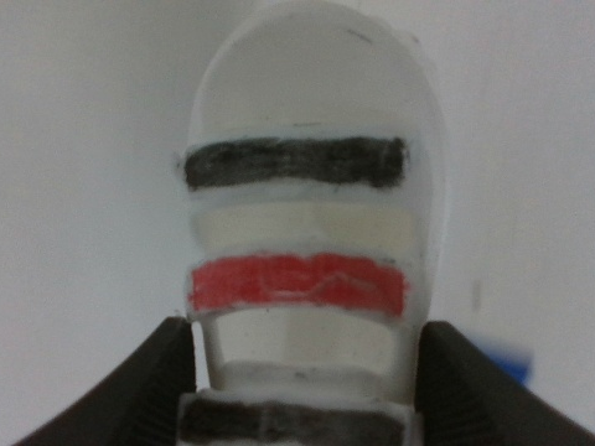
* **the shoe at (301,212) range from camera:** 10.2 centimetres
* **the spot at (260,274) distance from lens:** 10.0 centimetres
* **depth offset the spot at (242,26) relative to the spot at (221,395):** 10.6 centimetres
